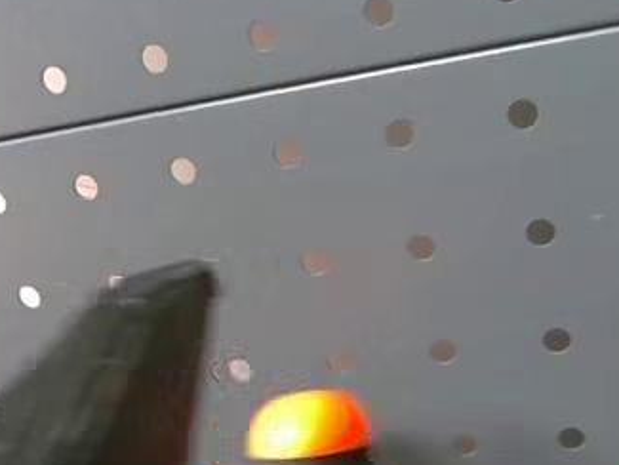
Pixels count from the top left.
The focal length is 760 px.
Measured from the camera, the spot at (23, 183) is nineteen centimetres away.
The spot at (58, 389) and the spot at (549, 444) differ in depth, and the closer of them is the spot at (58, 389).
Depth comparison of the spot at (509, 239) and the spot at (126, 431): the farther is the spot at (509, 239).
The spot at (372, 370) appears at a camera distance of seventeen centimetres.
